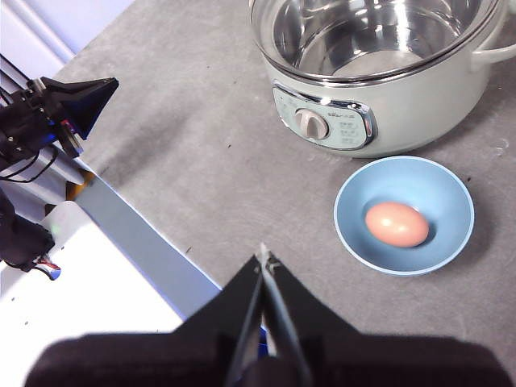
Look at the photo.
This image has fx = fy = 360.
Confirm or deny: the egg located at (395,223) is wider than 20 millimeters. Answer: yes
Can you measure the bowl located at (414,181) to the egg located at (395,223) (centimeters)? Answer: 5.5 centimeters
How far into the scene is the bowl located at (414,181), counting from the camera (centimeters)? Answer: 37.3 centimeters
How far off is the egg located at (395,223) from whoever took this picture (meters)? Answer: 0.349 meters
